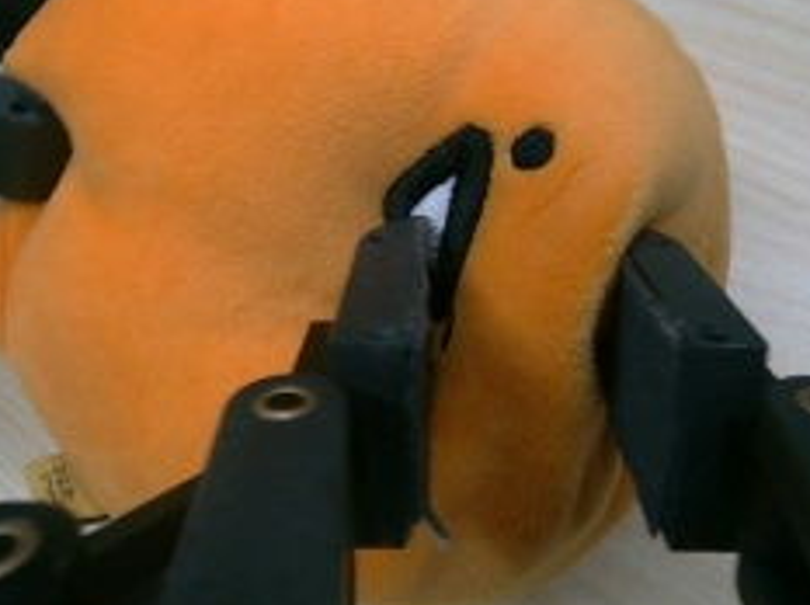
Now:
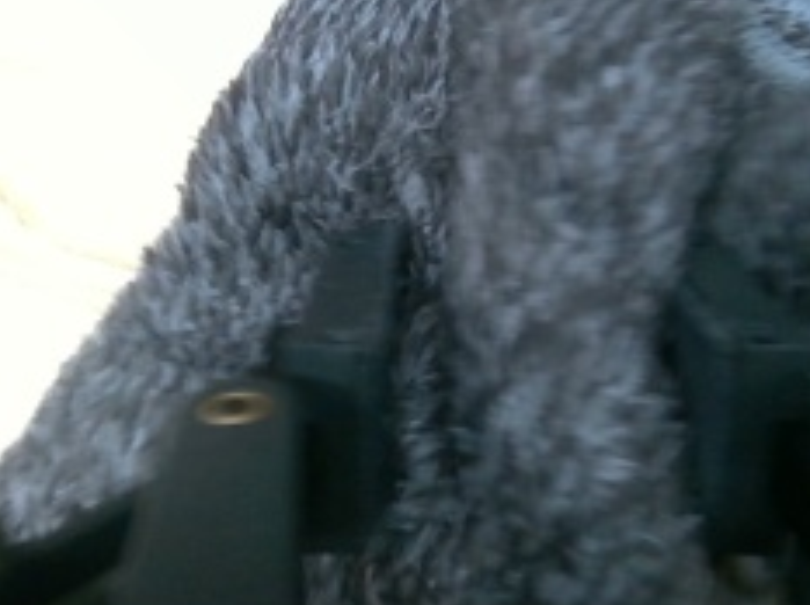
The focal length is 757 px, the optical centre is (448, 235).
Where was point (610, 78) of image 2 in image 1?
out of view
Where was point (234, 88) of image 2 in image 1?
out of view
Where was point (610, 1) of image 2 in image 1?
out of view
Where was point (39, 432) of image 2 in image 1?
out of view
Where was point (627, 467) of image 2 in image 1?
out of view
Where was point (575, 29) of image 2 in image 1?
out of view
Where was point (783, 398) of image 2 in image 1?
on the gripper
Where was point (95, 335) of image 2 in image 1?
out of view
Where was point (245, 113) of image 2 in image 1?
out of view
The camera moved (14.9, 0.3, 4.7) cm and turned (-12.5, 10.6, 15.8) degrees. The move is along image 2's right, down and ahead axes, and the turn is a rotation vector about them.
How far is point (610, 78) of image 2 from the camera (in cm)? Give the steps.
Match in image 1: out of view, so can't triangulate
Estimated depth ≈ 8.3 cm
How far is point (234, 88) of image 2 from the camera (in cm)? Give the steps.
Match in image 1: out of view, so can't triangulate
Estimated depth ≈ 10.0 cm
